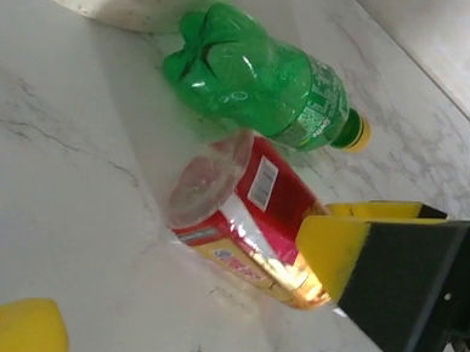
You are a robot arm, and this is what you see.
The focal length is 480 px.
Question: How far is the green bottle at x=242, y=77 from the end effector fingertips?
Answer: Distance is 0.182 m.

